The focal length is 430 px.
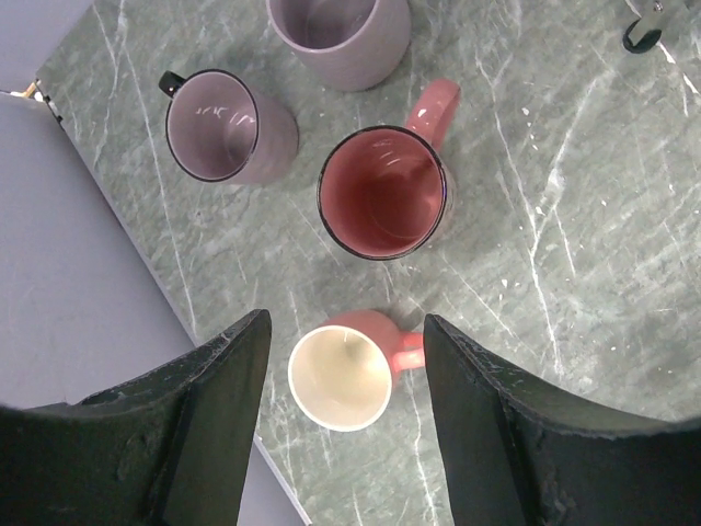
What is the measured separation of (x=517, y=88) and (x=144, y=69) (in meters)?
0.382

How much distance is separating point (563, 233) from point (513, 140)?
88 mm

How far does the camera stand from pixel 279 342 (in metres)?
0.449

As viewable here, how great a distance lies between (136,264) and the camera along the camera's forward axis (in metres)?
0.520

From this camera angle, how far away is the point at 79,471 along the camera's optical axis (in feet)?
0.182

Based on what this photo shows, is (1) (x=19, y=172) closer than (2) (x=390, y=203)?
No

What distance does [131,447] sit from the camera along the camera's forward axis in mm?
70

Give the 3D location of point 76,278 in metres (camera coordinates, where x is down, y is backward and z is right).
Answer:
(0.013, -0.441, -0.284)

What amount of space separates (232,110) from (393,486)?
0.403 metres

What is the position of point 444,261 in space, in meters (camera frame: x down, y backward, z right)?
(-0.004, -0.388, 0.086)

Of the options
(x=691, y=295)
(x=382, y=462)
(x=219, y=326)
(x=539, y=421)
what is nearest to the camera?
(x=539, y=421)

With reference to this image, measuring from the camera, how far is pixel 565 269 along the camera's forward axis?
35.8 centimetres

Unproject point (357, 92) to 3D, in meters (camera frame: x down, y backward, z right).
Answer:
(-0.159, -0.393, 0.008)

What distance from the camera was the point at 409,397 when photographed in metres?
0.414

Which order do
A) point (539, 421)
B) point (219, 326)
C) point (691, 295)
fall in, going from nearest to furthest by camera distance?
1. point (539, 421)
2. point (691, 295)
3. point (219, 326)

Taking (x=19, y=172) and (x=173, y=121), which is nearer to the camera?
(x=173, y=121)

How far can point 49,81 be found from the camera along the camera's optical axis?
50.3cm

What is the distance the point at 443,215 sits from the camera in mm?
271

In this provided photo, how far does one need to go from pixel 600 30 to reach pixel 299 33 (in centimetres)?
23.9

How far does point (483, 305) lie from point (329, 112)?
8.96 inches

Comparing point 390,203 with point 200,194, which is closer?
point 390,203

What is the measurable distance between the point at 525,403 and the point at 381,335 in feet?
0.849

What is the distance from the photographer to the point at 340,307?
423mm
